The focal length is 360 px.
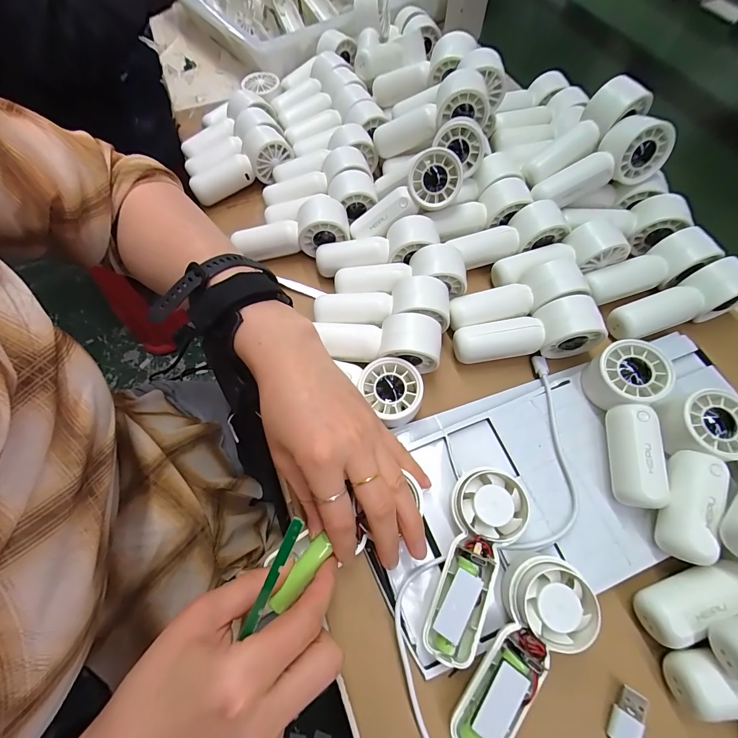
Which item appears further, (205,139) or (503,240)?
(205,139)

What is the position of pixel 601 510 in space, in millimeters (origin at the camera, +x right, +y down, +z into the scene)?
(158, 96, 242)

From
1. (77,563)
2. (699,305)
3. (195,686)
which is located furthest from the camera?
(699,305)

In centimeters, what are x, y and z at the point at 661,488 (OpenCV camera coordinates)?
(18.0, 7.4, 21.9)

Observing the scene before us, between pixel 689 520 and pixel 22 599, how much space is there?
0.35m

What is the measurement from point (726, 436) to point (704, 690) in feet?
0.47

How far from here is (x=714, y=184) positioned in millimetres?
693

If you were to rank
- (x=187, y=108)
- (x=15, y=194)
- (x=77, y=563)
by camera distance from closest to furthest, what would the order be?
(x=77, y=563) → (x=15, y=194) → (x=187, y=108)

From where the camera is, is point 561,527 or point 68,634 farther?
point 561,527

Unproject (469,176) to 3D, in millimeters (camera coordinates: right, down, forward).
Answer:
(96, -184, 340)

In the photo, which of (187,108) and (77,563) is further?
(187,108)

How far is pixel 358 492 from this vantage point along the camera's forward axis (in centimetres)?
19.5

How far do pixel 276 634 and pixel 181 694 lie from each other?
0.04m

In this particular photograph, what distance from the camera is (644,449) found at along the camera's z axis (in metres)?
0.23

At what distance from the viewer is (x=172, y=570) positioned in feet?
0.94

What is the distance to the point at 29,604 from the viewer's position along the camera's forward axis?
159 mm

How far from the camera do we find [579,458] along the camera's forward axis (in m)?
0.26

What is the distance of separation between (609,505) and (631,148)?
0.961ft

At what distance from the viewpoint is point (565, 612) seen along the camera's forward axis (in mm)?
198

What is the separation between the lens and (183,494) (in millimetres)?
309

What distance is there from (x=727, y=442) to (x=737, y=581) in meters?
0.08

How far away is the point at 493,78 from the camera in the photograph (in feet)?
1.11

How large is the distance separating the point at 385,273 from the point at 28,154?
239 mm
